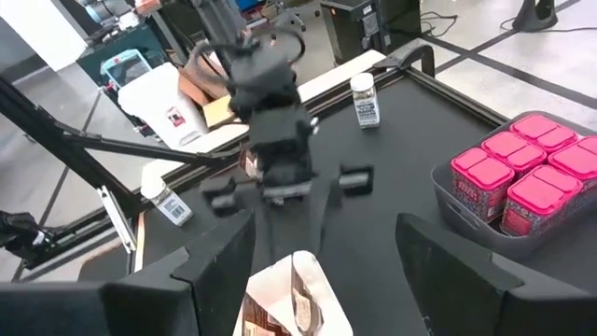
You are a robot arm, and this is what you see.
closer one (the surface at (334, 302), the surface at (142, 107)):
surface at (334, 302)
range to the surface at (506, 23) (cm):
228
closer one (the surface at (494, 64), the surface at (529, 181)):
surface at (529, 181)
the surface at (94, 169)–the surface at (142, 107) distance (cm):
187
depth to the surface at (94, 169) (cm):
62
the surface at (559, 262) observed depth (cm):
36
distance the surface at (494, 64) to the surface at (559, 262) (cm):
206
